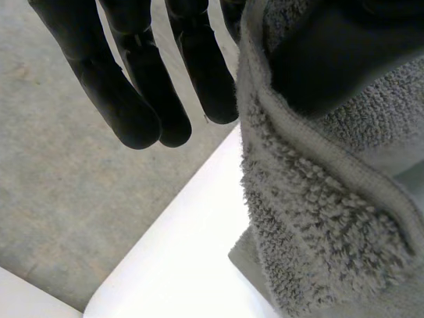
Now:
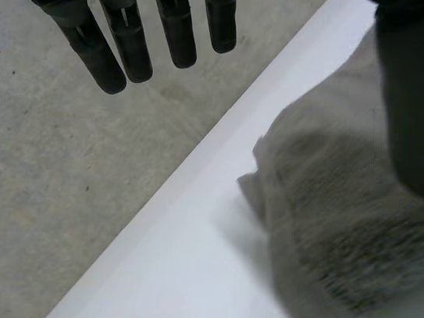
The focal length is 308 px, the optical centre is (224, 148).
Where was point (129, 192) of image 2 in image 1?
[184, 161]
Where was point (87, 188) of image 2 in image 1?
[153, 158]
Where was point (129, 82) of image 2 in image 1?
[185, 73]
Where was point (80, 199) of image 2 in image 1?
[148, 166]
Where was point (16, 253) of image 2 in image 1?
[102, 208]
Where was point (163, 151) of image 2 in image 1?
[210, 129]
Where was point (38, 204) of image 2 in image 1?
[118, 170]
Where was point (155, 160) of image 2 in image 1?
[204, 136]
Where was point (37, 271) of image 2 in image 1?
[117, 222]
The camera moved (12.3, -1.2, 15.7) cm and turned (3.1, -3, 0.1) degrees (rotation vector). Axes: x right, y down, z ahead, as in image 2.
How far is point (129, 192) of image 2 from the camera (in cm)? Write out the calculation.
Match in image 1: (184, 161)
Lens distortion: small
With the camera's turn undone = (184, 161) rotated by (-3.1, 3, -0.1) degrees = (200, 178)
Disparity in x = 200 − 129 = 71 px
Pixels from centre = 200 − 224 = -24 px
Depth = (focal length × move right − pixels from centre × move ahead) / disparity = (308 × 12.3 − (-24) × 15.7) / 71 = (3788.4 − (-376.8)) / 71 = 4165.2 / 71 = 58.7 cm
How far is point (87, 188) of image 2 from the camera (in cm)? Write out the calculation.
Match in image 1: (153, 158)
Lens distortion: small
With the camera's turn undone = (153, 158) rotated by (-3.1, 3, -0.1) degrees = (170, 175)
Disparity in x = 170 − 87 = 83 px
Pixels from centre = 170 − 224 = -54 px
Depth = (focal length × move right − pixels from centre × move ahead) / disparity = (308 × 12.3 − (-54) × 15.7) / 83 = (3788.4 − (-847.8)) / 83 = 4636.2 / 83 = 55.9 cm
